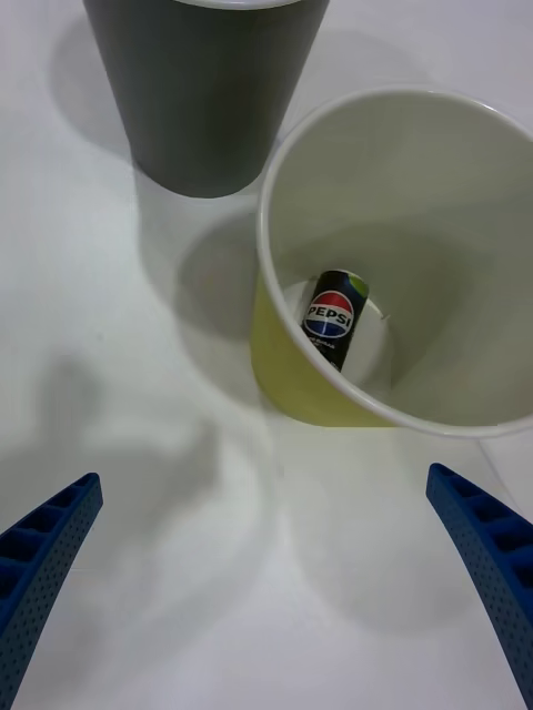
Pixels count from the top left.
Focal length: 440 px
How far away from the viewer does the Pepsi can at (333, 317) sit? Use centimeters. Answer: 39.6 centimeters
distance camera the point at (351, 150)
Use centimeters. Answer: 28.2 centimeters
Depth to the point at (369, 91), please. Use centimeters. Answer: 24.8 centimeters
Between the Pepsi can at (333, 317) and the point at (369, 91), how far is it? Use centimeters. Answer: 18.8 centimeters
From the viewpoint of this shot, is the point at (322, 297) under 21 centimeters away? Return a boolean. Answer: false
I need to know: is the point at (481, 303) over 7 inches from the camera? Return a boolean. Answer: true
